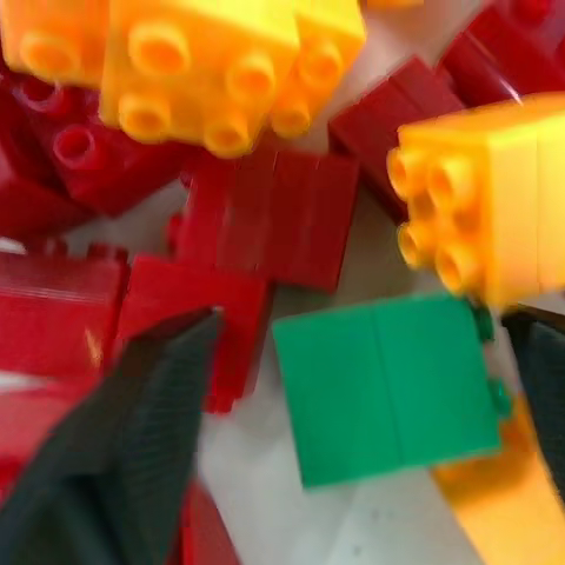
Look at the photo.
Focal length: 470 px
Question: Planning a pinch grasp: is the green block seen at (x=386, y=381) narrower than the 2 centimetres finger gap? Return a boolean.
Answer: false

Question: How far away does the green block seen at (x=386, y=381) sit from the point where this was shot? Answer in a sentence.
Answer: The z-distance from the camera to the green block seen at (x=386, y=381) is 92 millimetres.

